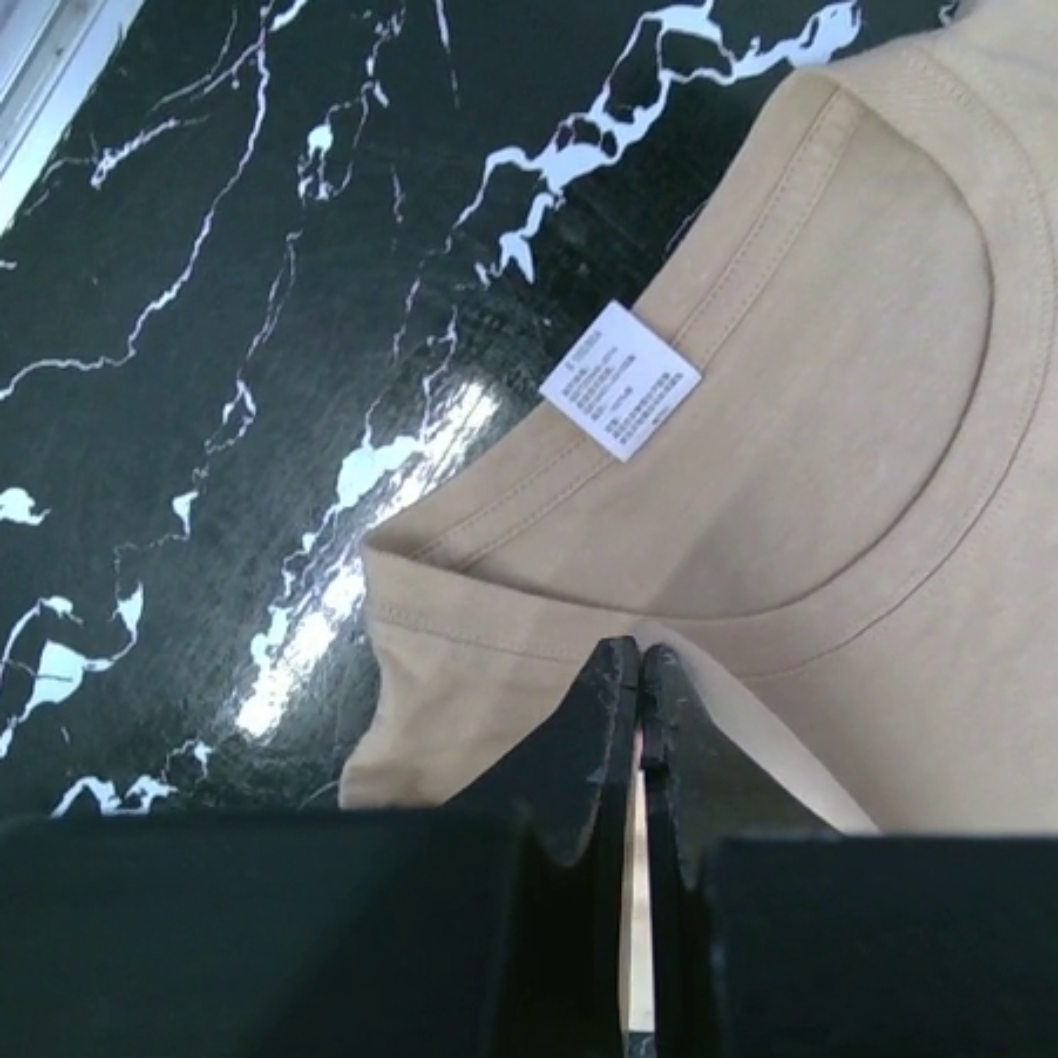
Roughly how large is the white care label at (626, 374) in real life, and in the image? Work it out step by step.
True span ≈ 3.0 cm
Opposite edges: (581, 428), (657, 338)
Span in the image = √((657 - 581)² + (428 - 338)²) = 118 px
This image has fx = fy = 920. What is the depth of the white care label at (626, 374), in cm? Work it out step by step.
Depth = focal length × true span / span in the image = 920 × 3.0 / 118 = 23.4 cm
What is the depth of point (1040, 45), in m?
0.225
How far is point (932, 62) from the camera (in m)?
0.209
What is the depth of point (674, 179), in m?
0.236
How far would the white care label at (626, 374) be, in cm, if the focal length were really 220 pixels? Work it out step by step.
Depth = focal length × true span / span in the image = 220 × 3.0 / 118 = 5.6 cm
